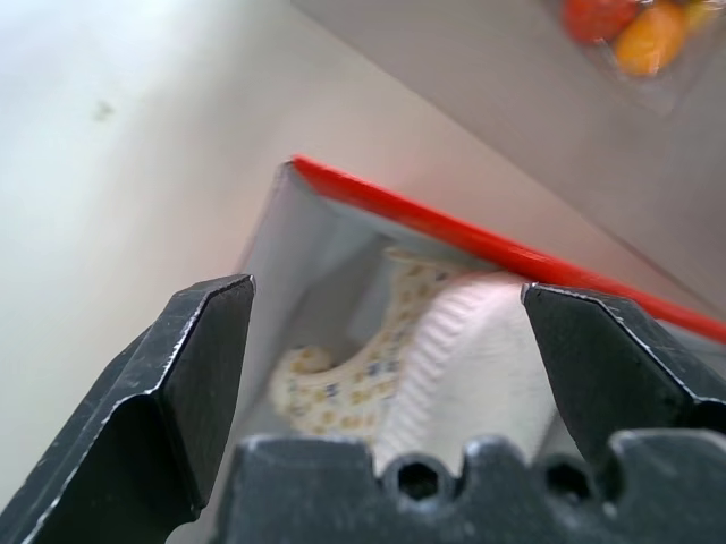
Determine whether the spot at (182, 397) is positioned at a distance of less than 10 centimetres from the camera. Yes.
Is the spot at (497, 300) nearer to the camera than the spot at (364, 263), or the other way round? spot at (497, 300)
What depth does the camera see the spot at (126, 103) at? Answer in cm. 23.7
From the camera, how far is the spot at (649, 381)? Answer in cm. 6.5
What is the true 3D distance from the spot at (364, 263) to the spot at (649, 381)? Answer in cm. 14.8
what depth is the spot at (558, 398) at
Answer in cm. 9.0
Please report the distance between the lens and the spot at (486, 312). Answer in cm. 13.2
